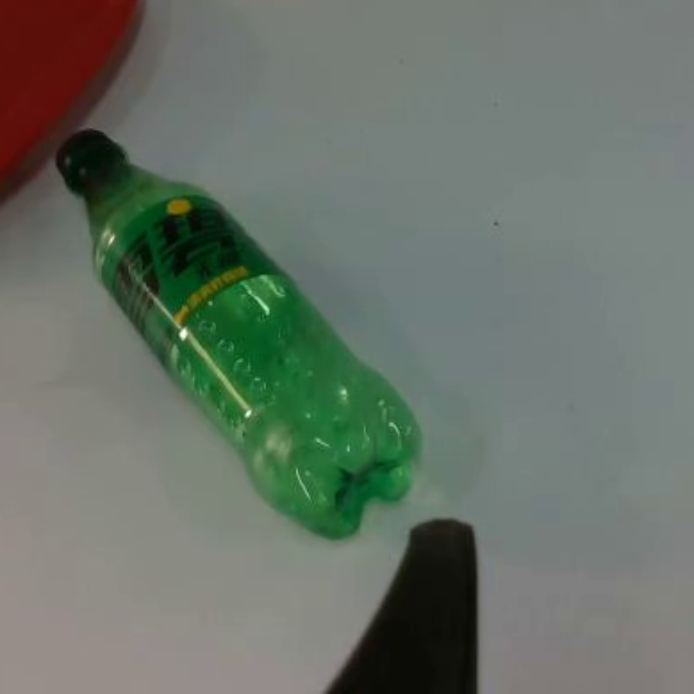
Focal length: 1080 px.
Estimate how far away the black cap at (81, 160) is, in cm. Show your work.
True size ~ 2.9 cm
Endpoints: (61, 175), (110, 139)
Apparent size = sqrt((110 - 61)**2 + (175 - 139)**2) = 61 px
Distance = focal length * true size / apparent size = 1080 * 2.9 / 61 = 51.3 cm
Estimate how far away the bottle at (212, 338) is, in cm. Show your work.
True size ~ 6.1 cm
Endpoints: (173, 375), (282, 273)
Apparent size = sqrt((282 - 173)**2 + (375 - 273)**2) = 149 px
Distance = focal length * true size / apparent size = 1080 * 6.1 / 149 = 44.2 cm
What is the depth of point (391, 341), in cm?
48.7
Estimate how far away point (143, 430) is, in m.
0.464
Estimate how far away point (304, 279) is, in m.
0.513
